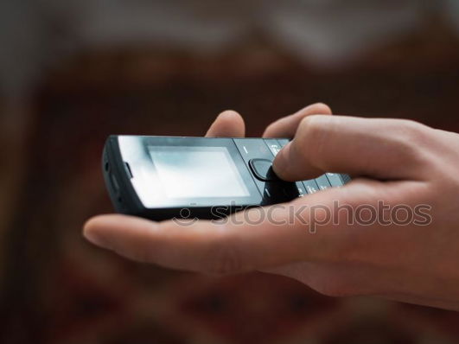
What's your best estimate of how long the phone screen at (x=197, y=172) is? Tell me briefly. About 3.7 cm.
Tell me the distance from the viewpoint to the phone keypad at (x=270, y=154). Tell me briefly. I'd estimate 36.2 cm.
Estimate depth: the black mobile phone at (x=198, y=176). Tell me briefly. Roughly 33.2 cm from the viewpoint.
